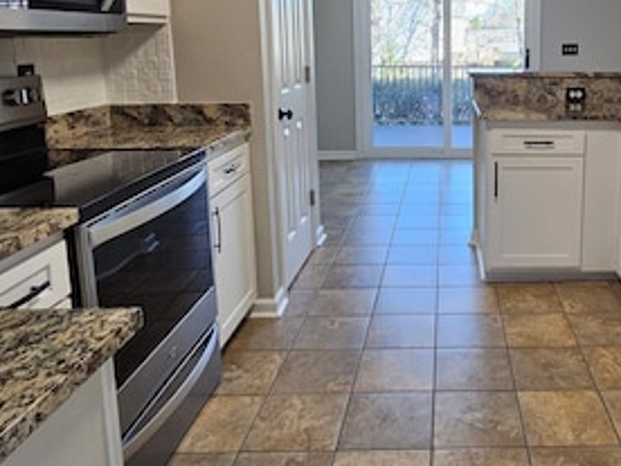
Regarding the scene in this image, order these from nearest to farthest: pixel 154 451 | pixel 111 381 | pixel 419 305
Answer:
pixel 111 381 < pixel 154 451 < pixel 419 305

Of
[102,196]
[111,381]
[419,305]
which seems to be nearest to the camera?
[111,381]

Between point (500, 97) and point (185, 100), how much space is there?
5.47ft

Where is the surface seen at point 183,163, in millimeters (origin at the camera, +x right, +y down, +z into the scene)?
(-404, -255, 2252)

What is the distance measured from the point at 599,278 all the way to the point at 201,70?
2.26m

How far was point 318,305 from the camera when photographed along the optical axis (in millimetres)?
3238

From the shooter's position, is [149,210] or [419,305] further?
[419,305]

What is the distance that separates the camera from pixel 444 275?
3437 mm

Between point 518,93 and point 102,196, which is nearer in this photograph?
point 102,196

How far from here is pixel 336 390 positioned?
2499 mm

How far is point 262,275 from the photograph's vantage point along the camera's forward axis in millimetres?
3130

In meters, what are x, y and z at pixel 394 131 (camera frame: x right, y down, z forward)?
(0.92, -1.09, 6.50)

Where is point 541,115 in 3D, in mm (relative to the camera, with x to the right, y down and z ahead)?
(1221, -613, 3049)

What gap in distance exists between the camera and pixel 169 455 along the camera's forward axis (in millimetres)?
2255

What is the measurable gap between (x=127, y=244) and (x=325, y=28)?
15.8ft

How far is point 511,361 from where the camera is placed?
252 cm

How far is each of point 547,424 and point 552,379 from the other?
0.28 metres

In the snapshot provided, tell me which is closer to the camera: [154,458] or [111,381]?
[111,381]

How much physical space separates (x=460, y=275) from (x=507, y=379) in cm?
105

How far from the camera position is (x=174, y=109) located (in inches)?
114

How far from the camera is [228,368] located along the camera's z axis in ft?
9.06

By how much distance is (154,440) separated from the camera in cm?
213

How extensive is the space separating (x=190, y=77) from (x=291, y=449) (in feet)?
5.26
